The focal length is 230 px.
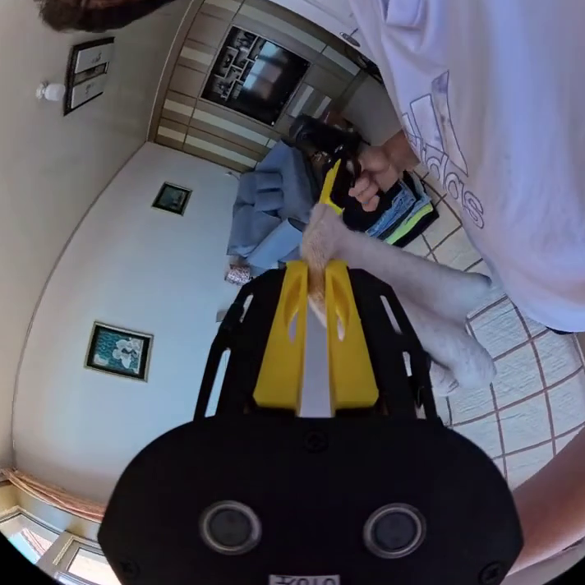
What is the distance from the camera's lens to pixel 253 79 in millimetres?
2798

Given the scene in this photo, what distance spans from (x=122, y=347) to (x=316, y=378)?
2.104 metres

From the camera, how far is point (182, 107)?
2.950 m

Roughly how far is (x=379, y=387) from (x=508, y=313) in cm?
107.9

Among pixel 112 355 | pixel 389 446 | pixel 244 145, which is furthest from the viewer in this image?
pixel 244 145

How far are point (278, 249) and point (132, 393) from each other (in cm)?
235.8

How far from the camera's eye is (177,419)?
6.920 feet

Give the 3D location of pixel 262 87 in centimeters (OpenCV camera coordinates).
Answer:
(-57.3, -346.5, 292.5)

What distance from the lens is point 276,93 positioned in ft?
9.930

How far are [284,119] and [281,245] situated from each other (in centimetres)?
262.9

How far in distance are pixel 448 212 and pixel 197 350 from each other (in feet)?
8.849

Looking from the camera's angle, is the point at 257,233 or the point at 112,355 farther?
the point at 257,233

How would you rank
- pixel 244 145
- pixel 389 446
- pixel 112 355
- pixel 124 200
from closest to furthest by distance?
pixel 389 446 → pixel 112 355 → pixel 124 200 → pixel 244 145

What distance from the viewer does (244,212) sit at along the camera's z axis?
3416 mm

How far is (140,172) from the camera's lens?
3.076 metres

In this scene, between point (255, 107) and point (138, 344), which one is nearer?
point (138, 344)

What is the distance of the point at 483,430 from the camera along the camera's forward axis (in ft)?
2.256

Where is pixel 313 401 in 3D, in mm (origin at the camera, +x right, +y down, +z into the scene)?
(154, 849, 1695)

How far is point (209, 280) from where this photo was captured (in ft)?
9.772

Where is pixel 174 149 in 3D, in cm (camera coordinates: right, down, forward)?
(-237.1, -270.5, 361.9)

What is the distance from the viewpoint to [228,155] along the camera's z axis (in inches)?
153.05

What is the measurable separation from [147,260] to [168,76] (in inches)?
124.43

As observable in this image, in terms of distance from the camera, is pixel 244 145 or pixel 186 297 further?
pixel 244 145
